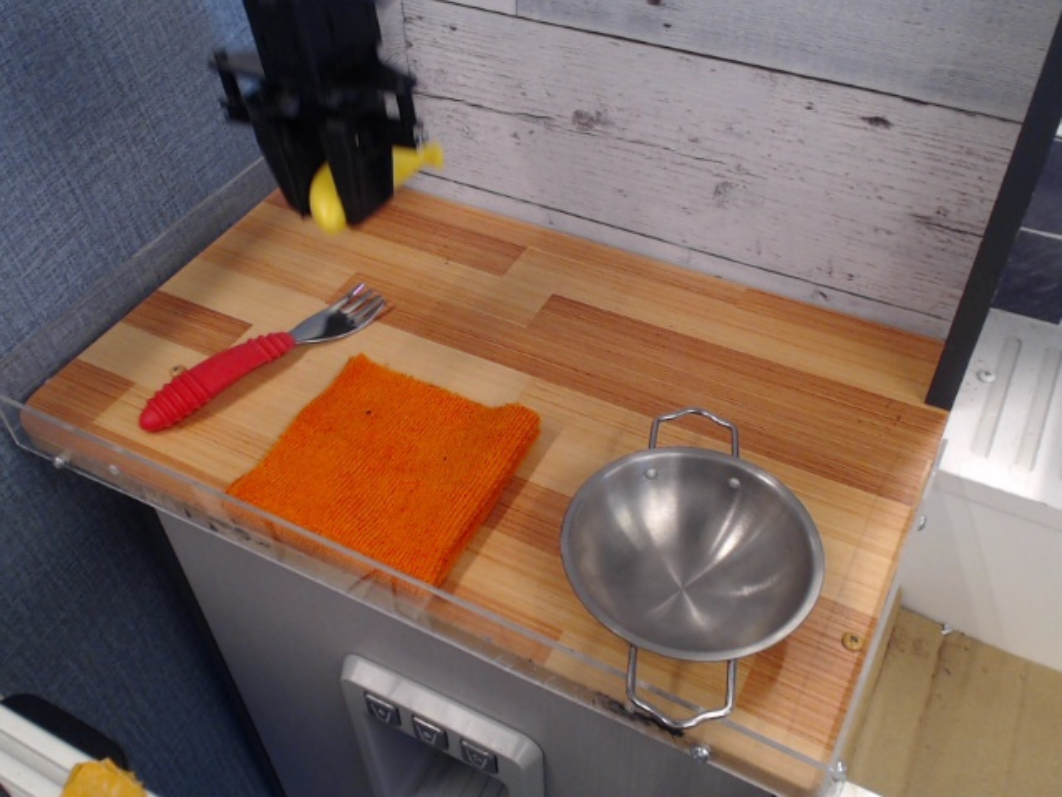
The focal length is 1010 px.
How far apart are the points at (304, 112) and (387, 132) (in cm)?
4.3
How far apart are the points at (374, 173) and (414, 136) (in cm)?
3.9
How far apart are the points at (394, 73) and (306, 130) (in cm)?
5.3
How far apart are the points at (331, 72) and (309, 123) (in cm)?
2.9
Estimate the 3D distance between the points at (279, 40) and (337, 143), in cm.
4.4
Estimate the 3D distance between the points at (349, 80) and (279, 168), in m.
0.061
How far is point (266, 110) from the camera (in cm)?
42.5
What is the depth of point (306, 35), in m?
0.389
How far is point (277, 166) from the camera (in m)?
0.441
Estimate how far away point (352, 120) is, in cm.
40.7
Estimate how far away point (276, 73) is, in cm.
40.8
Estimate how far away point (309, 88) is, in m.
0.404
